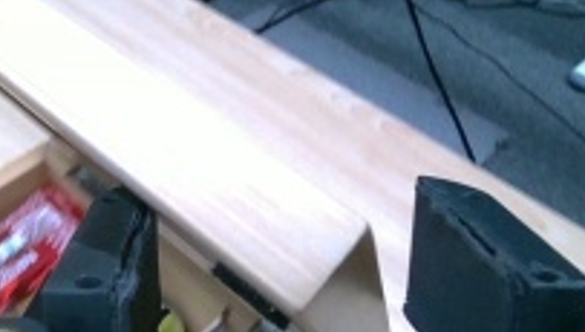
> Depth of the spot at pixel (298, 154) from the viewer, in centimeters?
46.3 cm
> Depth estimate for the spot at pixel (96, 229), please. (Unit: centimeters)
8.3 cm
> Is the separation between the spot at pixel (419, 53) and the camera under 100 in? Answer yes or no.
Yes
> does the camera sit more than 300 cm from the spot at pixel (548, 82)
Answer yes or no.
No
